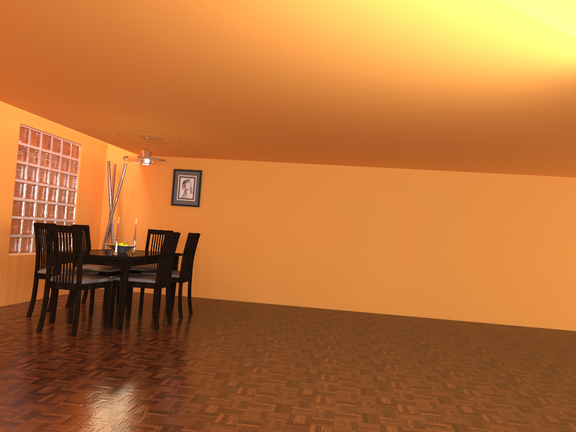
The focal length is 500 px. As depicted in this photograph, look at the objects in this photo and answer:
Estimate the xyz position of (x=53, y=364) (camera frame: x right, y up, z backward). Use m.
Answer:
(-1.37, -0.86, -2.90)

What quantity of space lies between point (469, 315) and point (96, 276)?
13.3ft

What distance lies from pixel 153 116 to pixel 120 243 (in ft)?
3.94

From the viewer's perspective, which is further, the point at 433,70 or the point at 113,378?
the point at 113,378

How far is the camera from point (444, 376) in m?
3.25

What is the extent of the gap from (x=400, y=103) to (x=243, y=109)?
1108 millimetres

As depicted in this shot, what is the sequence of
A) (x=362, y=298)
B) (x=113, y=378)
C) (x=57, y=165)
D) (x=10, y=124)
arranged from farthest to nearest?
1. (x=362, y=298)
2. (x=57, y=165)
3. (x=10, y=124)
4. (x=113, y=378)

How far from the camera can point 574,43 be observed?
2055mm

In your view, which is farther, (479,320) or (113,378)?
(479,320)

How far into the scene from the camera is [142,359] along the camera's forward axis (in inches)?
124

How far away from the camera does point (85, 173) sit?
5.89 metres

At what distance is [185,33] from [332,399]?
1.95m

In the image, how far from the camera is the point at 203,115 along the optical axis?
3.84m

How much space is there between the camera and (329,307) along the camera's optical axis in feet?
19.4

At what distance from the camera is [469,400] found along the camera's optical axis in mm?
2763

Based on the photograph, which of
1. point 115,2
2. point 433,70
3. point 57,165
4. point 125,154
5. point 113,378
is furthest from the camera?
point 125,154

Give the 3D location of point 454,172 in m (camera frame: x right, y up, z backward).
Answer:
(1.94, 0.50, -5.80)

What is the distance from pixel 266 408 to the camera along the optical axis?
2422 mm

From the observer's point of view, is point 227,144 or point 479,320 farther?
point 479,320

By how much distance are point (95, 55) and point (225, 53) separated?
729 mm

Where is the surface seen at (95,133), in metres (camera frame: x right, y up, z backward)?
(-1.92, 0.82, -4.96)

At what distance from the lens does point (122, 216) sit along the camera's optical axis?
20.6 feet

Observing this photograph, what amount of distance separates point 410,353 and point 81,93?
3058 mm
